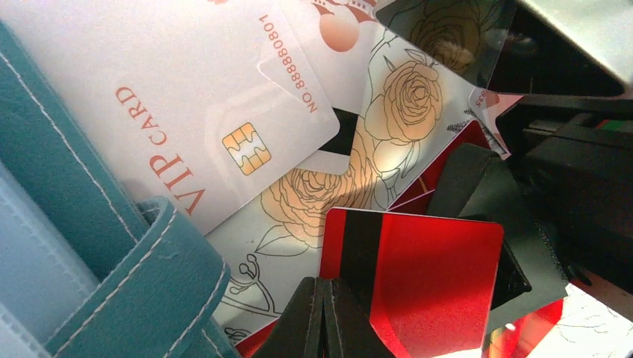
the surface at <527, 286> → the surface at <132, 54> length ... 13.8 centimetres
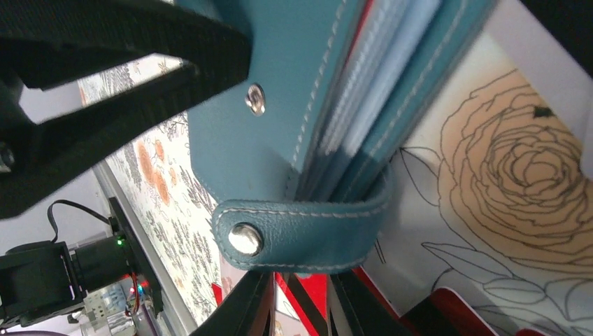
the surface at <122, 262> → the surface at <533, 206> length ... 45.8 centimetres
